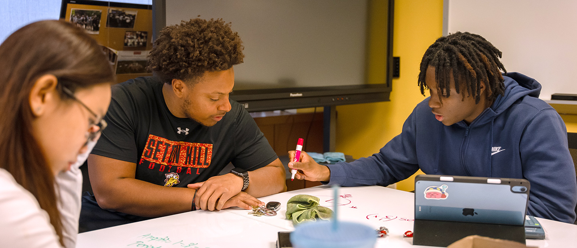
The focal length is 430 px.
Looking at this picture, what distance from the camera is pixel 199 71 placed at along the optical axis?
1431 mm

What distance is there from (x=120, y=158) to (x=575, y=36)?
2257 millimetres

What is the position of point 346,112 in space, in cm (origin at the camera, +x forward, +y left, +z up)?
(321, -44, 9)

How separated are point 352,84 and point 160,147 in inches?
63.7

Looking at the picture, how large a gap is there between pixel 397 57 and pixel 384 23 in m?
0.24

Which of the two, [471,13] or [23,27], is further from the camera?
[471,13]

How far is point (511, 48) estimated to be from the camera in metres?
2.40

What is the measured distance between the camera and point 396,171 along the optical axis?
5.36 feet

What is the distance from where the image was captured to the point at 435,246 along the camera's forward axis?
0.97 m

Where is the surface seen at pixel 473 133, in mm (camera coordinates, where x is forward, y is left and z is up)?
(1433, -619, -30)

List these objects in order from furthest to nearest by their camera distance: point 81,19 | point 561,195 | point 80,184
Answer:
point 81,19, point 561,195, point 80,184

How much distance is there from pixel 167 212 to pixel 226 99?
42 centimetres

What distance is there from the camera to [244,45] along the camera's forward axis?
2.20 meters

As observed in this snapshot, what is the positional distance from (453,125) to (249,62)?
1126mm

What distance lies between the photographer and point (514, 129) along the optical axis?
1.33 meters

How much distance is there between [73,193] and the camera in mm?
833

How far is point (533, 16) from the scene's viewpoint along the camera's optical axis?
2.32m

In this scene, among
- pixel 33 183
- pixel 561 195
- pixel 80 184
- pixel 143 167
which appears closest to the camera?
pixel 33 183

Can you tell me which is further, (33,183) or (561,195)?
(561,195)

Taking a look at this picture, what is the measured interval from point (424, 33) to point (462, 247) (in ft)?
7.19

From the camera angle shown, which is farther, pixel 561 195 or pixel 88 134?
pixel 561 195

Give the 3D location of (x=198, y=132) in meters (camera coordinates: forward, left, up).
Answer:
(1.53, 0.32, -0.03)

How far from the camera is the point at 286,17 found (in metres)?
2.35
